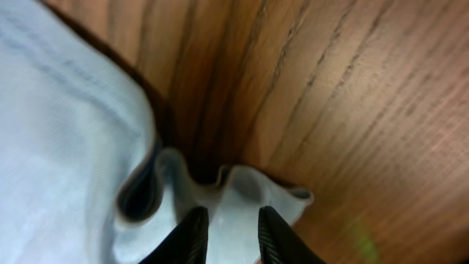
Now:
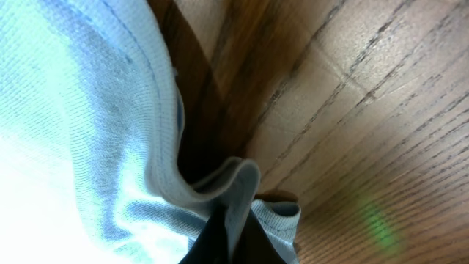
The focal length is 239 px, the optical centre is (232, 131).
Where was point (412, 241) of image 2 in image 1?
[380, 251]
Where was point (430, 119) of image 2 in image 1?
[351, 151]
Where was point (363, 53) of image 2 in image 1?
[291, 115]
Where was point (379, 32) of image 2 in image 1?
[298, 102]
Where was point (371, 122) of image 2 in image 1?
[312, 157]
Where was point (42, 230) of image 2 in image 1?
out of view
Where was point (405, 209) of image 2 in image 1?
[362, 222]
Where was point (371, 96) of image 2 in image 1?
[306, 140]
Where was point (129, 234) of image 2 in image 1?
out of view
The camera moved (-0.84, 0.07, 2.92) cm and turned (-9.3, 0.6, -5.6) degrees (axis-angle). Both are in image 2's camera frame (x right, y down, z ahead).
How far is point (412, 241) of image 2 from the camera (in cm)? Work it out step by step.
Match in image 1: (380, 251)
Lens distortion: small
Corrected for the turn = (380, 251) rotated by (9.3, -0.6, 5.6) degrees = (357, 218)
Parallax in x = 357 − 412 = -55 px
Pixels from centre = 357 − 232 = 125 px
Depth = (focal length × move right − pixels from centre × move ahead) ÷ parallax = (239 × (-0.84) − 125 × 2.92) ÷ (-55) = (-200.76 − 365) ÷ (-55) = -565.76 ÷ (-55) = 10.3 cm
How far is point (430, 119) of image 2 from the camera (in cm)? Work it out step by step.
Match in image 1: (351, 151)
Lens distortion: small
Corrected for the turn = (351, 151) rotated by (9.3, -0.6, 5.6) degrees = (347, 123)
Parallax in x = 347 − 430 = -83 px
Pixels from centre = 347 − 232 = 115 px
Depth = (focal length × move right − pixels from centre × move ahead) ÷ parallax = (239 × (-0.84) − 115 × 2.92) ÷ (-83) = (-200.76 − 335.8) ÷ (-83) = -536.56 ÷ (-83) = 6.5 cm
